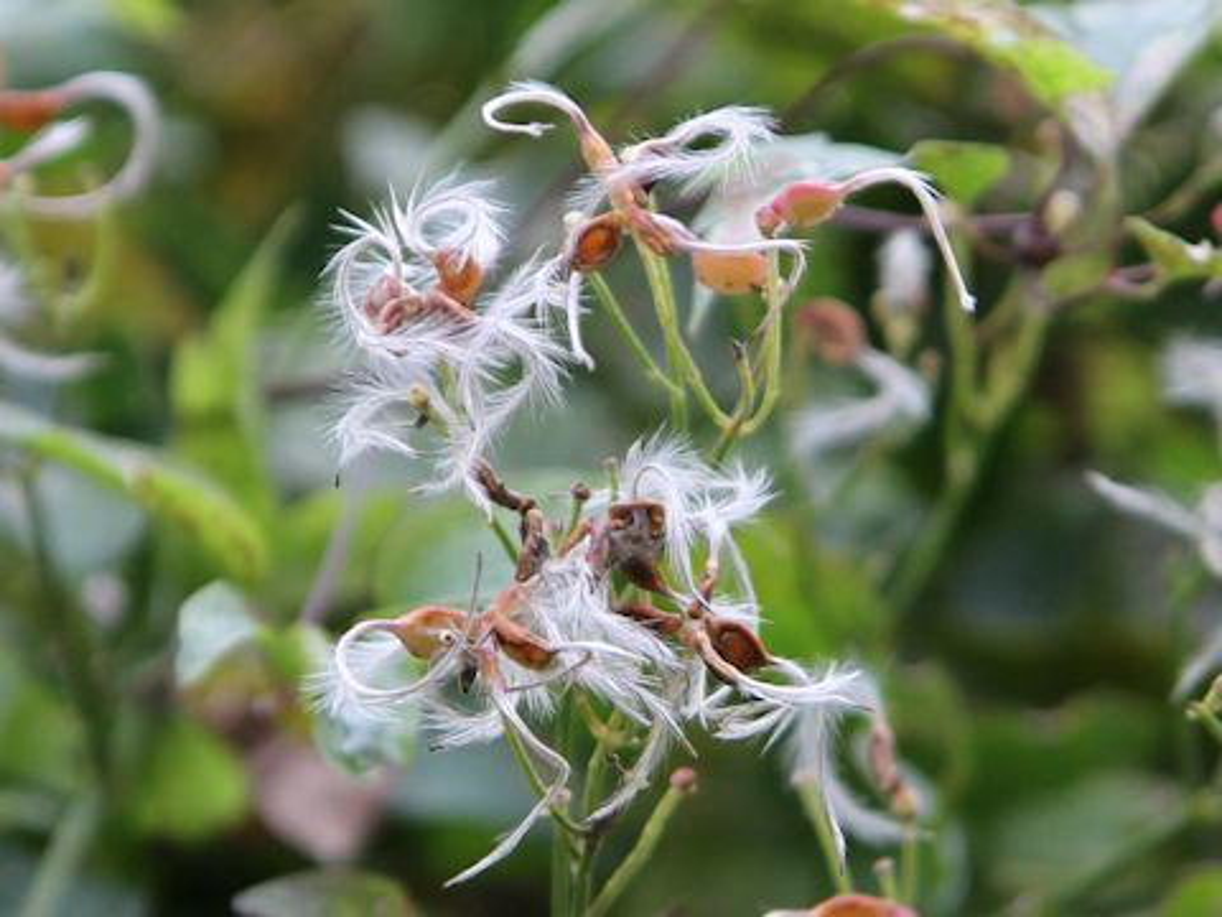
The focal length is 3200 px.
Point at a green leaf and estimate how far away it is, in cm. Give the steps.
Location: (230, 380)
Opposite edges: (217, 475), (281, 217)
Apparent size = sqrt((281 - 217)^2 + (475 - 217)^2) = 266 px
Actual size: about 3.1 cm
Depth = focal length * actual size / apparent size = 3200 * 3.1 / 266 = 37.3 cm
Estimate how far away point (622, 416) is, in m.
0.438
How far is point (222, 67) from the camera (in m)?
0.510
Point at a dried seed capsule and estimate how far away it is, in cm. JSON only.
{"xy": [800, 207], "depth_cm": 26.4}
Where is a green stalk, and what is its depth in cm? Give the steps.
Location: (968, 444)
Opposite edges: (899, 612), (1019, 286)
Apparent size = sqrt((1019 - 899)^2 + (612 - 286)^2) = 347 px
Actual size: about 3.8 cm
Depth = focal length * actual size / apparent size = 3200 * 3.8 / 347 = 35.0 cm
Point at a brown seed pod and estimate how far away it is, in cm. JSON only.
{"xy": [428, 630], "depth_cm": 25.3}
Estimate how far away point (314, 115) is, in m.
0.504
